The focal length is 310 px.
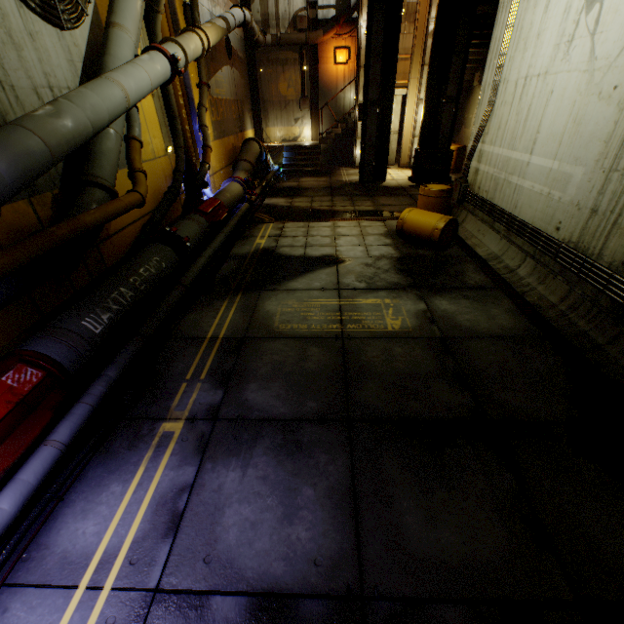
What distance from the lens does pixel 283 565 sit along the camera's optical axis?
7.86ft

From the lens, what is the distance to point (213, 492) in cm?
286

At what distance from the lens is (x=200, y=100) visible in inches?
394

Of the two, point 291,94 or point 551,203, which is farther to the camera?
point 291,94

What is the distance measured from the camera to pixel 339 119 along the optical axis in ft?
55.5

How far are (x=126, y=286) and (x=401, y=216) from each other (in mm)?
6082

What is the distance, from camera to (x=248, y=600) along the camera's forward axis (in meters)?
2.23

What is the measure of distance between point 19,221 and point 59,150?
4.98ft

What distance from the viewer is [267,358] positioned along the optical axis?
14.4 feet

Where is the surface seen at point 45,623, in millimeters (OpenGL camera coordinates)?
(-1841, -2151, -2154)

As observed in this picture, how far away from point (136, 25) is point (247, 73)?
13.7 m

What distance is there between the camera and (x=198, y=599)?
224 centimetres

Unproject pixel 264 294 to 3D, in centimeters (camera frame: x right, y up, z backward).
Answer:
(-89, 32, -588)

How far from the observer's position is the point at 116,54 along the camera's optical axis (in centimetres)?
542

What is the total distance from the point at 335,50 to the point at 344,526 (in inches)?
831

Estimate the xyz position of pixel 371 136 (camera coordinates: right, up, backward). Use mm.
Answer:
(2528, 7380, -13156)

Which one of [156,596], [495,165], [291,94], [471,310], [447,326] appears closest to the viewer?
[156,596]

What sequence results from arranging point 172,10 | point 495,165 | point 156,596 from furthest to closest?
point 172,10, point 495,165, point 156,596

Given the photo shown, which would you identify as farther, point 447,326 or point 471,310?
point 471,310

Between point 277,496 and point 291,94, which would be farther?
point 291,94

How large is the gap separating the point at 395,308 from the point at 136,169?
528cm

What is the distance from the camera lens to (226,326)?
5.07m

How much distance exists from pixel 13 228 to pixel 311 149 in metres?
15.6
